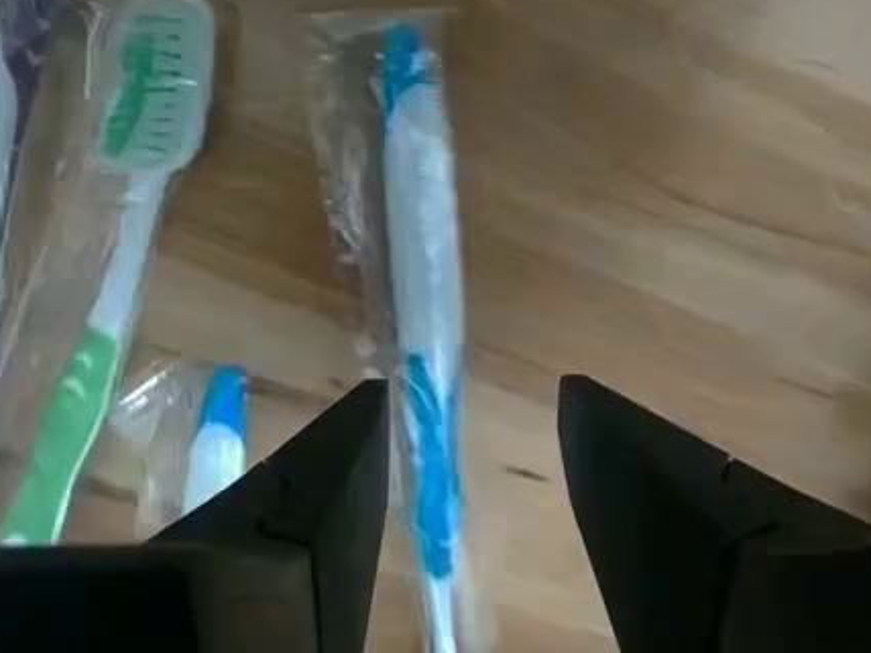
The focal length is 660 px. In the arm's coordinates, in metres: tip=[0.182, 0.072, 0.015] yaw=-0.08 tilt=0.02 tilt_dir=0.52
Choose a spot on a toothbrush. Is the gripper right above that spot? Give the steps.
Toothbrush: at (13, 49)
Going straight down, the gripper lands at: (471, 327)
Offset right in the picture: about -0.084 m
Offset up in the picture: about 0.054 m
Picture right, in the arm's axes = (cos(yaw), sin(yaw)) = (cos(-0.08), sin(-0.08)) = (0.997, -0.080)
Picture up, in the arm's axes = (-sin(yaw), cos(yaw)) = (0.080, 0.997)
Move = offset right * picture right + offset up * picture up = -0.084 * (0.997, -0.080) + 0.054 * (0.080, 0.997) = (-0.079, 0.061) m
Goal = tip + move = (0.182, 0.072) + (-0.079, 0.061) = (0.103, 0.133) m
Distance to move = sqrt((-0.079)^2 + 0.061^2) = 0.100 m
Lined up (within 0.02 m)? 0.100 >= 0.02, so no
